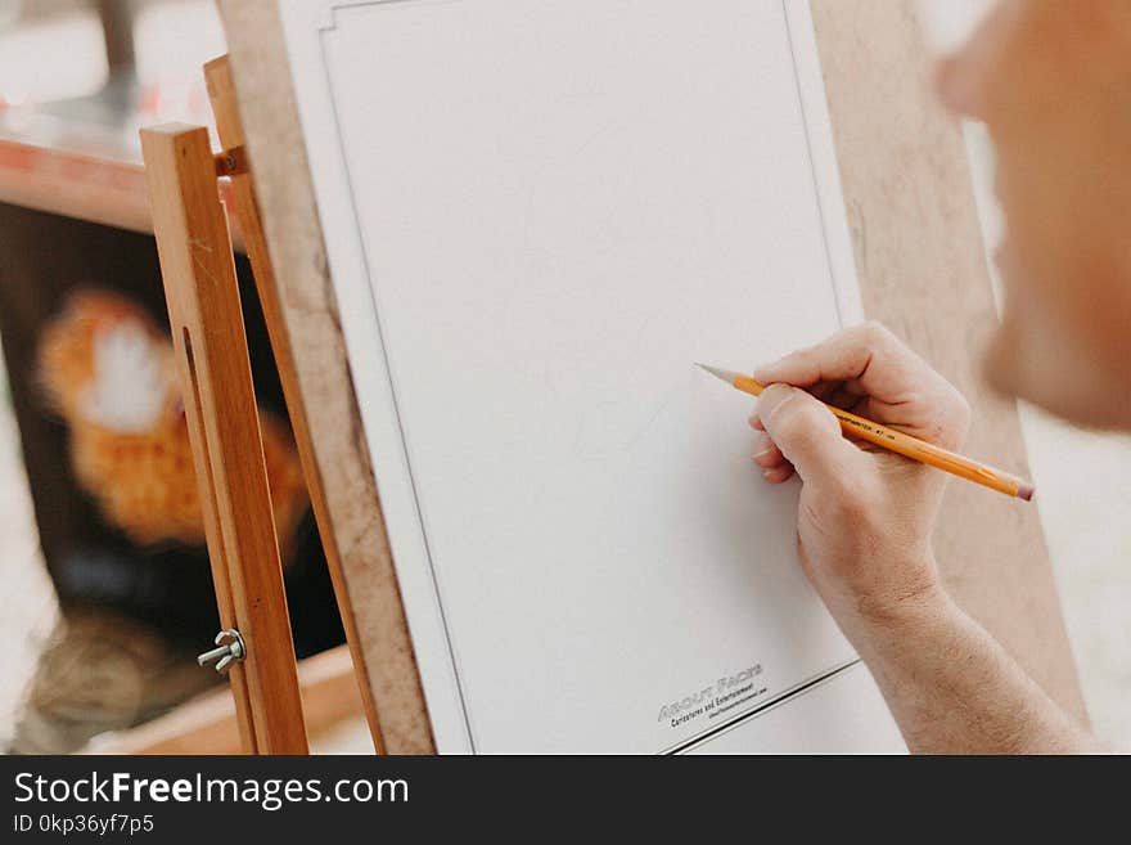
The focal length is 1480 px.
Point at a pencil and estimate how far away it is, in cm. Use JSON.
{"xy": [901, 444], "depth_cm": 70.5}
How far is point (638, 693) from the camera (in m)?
0.690
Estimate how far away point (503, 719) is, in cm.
65.7
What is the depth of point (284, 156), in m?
0.618
